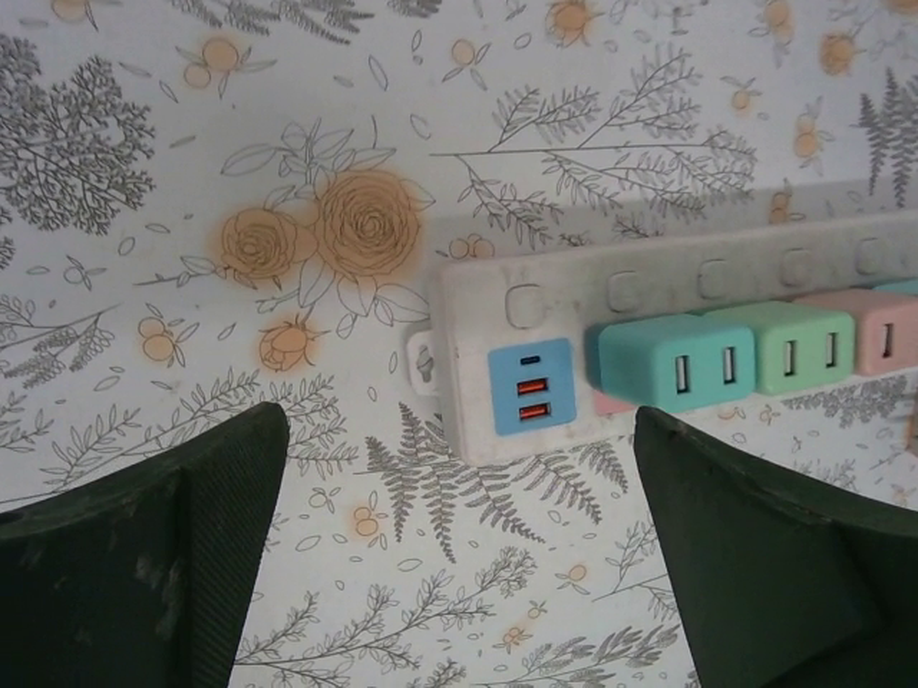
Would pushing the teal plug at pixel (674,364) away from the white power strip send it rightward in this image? yes
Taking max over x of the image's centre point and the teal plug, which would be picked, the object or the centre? the object
